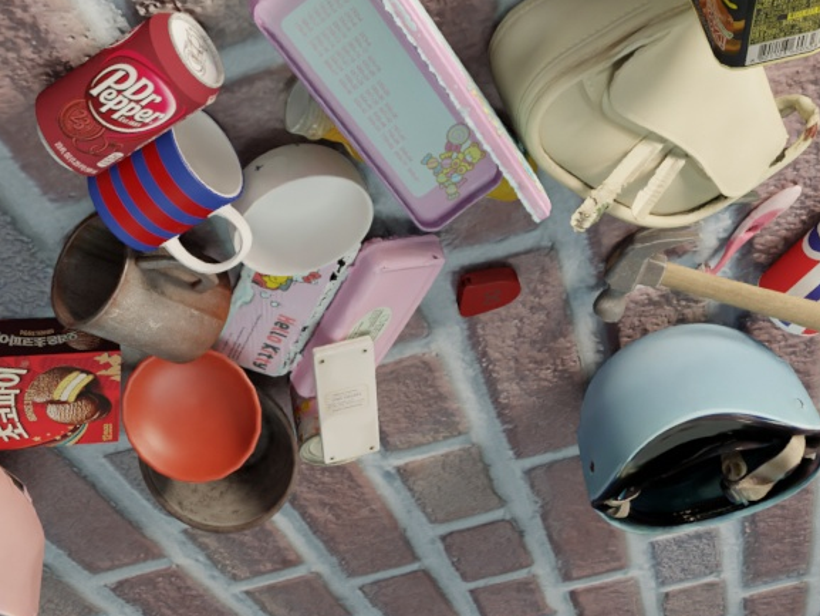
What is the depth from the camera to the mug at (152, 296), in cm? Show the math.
Edges: (57, 256), (221, 332)
True span across the line of sight ~ 13.3 cm
Span in the image = sqrt((221 - 57)**2 + (332 - 256)**2) = 181 px
Focal length ~ 1300 px
Distance = focal length * true span / span in the image = 1300 * 13.3 / 181 = 95.5 cm
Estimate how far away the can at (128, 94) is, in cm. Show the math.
Edges: (48, 151), (212, 39)
True span across the line of sight ~ 12.4 cm
Span in the image = sqrt((212 - 48)**2 + (151 - 39)**2) = 199 px
Distance = focal length * true span / span in the image = 1300 * 12.4 / 199 = 81.0 cm
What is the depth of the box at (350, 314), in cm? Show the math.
Edges: (217, 350), (439, 239)
True span across the line of sight ~ 20.3 cm
Span in the image = sqrt((439 - 217)**2 + (350 - 239)**2) = 248 px
Distance = focal length * true span / span in the image = 1300 * 20.3 / 248 = 106.4 cm
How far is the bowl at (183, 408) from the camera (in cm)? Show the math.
Edges: (122, 416), (262, 416)
True span across the line of sight ~ 12.0 cm
Span in the image = 262 - 122 = 140 px
Distance = focal length * true span / span in the image = 1300 * 12.0 / 140 = 111.4 cm
